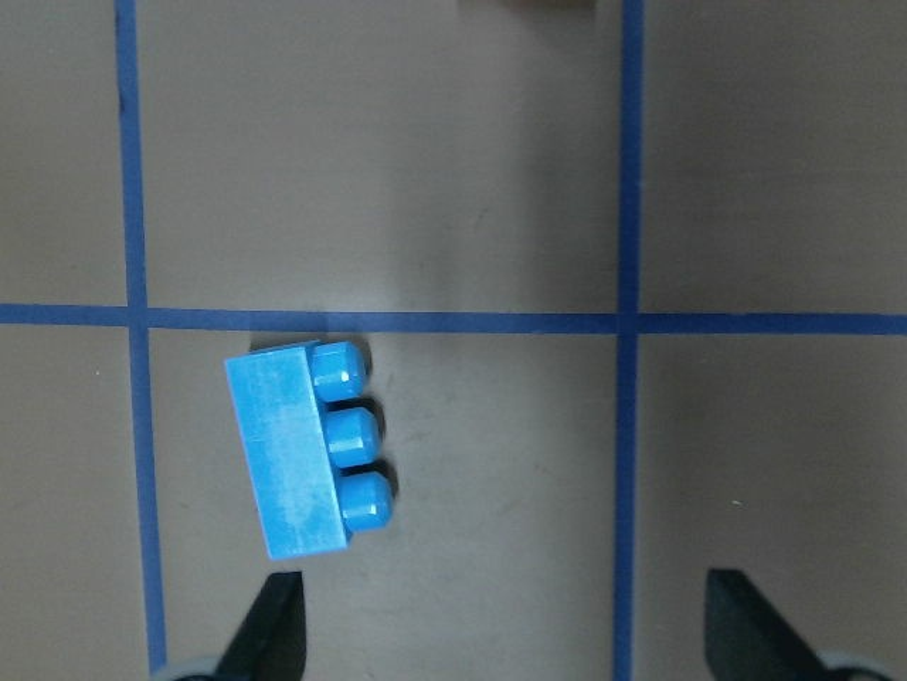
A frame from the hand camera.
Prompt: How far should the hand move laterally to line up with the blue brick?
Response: left by 88 mm

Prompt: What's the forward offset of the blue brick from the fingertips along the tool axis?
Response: 132 mm

